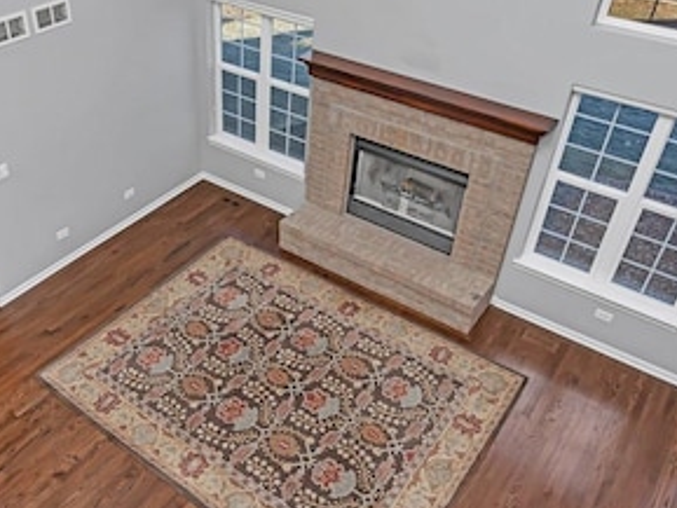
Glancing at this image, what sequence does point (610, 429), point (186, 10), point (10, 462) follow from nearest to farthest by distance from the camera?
point (10, 462)
point (610, 429)
point (186, 10)

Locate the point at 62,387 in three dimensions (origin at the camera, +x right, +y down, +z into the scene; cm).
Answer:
(-215, 103, 499)

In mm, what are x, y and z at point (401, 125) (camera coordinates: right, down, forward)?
(487, -1065, 5652)

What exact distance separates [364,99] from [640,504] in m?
3.55

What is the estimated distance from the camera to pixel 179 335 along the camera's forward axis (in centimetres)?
555

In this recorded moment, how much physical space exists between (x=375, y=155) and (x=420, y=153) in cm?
49

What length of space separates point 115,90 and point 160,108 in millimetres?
657

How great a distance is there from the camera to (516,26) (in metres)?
4.89

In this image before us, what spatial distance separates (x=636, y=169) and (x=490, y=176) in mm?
982

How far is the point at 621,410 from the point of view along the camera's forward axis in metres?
5.42

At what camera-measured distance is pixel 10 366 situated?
512 cm

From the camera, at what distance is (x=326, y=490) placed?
4.63m

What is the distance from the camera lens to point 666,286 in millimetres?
5518

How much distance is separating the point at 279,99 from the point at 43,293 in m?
2.91

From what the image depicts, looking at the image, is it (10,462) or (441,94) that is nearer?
(10,462)

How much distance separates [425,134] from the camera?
5.59 m

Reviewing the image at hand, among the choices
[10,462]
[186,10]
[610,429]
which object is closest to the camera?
[10,462]

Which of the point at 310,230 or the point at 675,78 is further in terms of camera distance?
the point at 310,230

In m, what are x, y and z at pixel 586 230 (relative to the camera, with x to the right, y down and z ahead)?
(1.89, -0.19, 5.58)

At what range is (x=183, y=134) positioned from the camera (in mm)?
6922

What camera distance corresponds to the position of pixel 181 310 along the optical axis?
228 inches

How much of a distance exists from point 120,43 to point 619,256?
14.6 feet

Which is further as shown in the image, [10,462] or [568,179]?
[568,179]
